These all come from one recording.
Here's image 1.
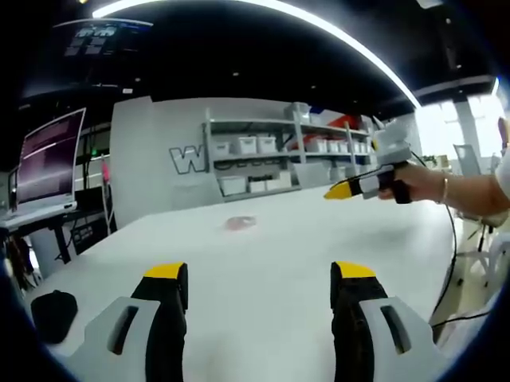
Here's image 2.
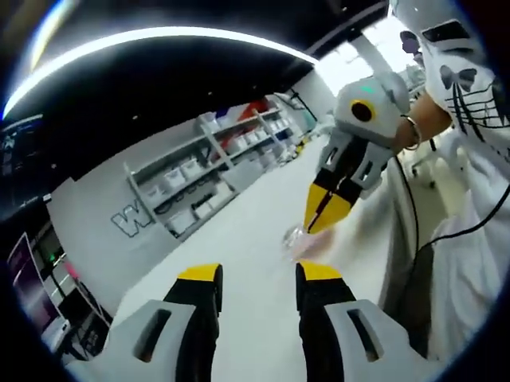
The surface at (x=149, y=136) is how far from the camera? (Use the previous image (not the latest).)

Roughly 232.1 centimeters

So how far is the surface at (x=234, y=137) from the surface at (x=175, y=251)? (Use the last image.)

Roughly 327.5 centimeters

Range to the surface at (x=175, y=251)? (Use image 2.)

Roughly 98.0 centimeters

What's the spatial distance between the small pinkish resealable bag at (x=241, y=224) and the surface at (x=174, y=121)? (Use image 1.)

Roughly 281.5 centimeters

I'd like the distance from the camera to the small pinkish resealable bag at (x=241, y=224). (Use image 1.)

Roughly 48.0 centimeters

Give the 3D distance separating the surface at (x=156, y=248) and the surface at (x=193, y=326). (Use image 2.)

Roughly 157.3 centimeters

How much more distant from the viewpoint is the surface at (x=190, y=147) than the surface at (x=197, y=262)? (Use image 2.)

Roughly 232.2 centimeters

